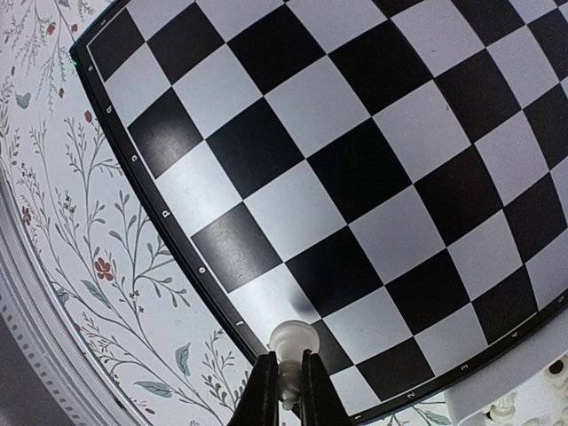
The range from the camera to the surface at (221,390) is 17 cm.
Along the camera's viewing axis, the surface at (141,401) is 19 cm out.
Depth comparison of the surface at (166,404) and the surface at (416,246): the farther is the surface at (166,404).
